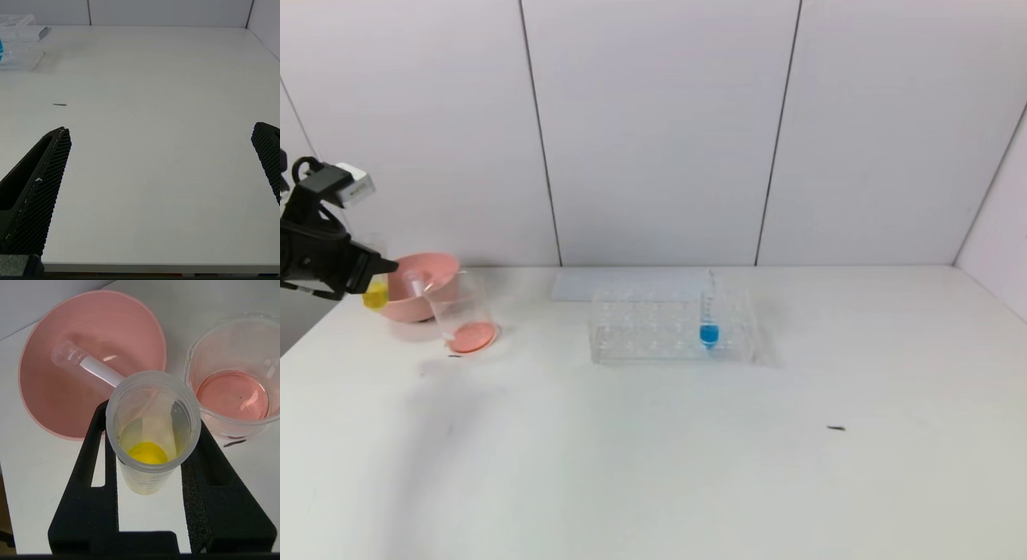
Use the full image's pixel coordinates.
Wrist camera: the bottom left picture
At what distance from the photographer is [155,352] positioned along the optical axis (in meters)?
0.25

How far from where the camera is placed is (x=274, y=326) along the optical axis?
17.7 centimetres

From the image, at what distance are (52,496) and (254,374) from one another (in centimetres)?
26.3

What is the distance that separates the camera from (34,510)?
0.994ft

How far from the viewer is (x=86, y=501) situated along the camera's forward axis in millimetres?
73

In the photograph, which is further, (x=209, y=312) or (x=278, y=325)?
(x=209, y=312)

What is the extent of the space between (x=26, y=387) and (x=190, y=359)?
0.17 m

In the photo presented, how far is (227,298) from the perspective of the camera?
29.7 centimetres

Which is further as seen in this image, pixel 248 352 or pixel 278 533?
pixel 278 533

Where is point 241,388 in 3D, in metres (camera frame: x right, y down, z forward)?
(0.106, -0.033, 0.272)

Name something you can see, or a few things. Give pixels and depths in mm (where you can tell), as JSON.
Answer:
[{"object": "pink bowl", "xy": [64, 411], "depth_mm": 278}, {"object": "beaker", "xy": [249, 375]}, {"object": "emptied tube", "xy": [83, 364], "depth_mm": 261}]

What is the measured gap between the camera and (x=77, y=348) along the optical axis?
27.1 centimetres

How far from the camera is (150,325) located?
23.9cm

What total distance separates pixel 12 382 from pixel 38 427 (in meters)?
0.08

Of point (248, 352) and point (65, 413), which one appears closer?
point (248, 352)

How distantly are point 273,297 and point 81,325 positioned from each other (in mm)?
214

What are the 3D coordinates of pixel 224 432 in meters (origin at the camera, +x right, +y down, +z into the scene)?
(0.085, 0.013, 0.263)

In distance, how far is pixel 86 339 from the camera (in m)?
0.29
